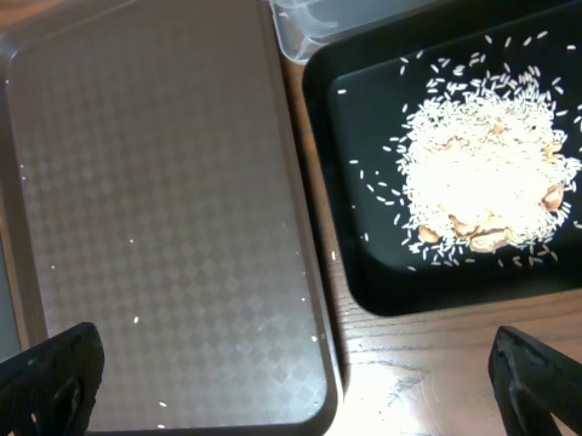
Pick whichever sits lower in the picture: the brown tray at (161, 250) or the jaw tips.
the jaw tips
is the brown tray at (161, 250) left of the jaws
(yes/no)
yes
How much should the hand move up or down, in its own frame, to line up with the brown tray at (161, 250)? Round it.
down: 10 cm
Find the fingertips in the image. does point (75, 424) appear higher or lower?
lower
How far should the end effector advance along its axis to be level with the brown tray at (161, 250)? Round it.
23 cm
